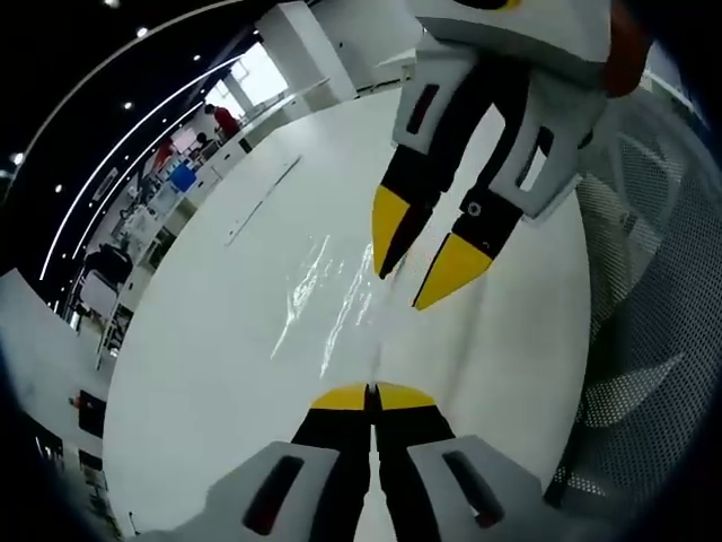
1. what's the real distance the white table seen at (226,373) to point (498,289)
Give it in millimetres.
Roughly 333 millimeters in a straight line.
2. Going by depth from the camera, is the thin strip seen at (263,202) the nearer one relative to the white table seen at (226,373)? (yes/no)
No.
3. Between the thin strip seen at (263,202) and point (335,93), what's the distance (millimetres)?
It's about 4302 millimeters.
4. Tell me how far into the scene point (446,251) sits, measured from the camera. Give it in millimetres.
Depth: 116 millimeters.
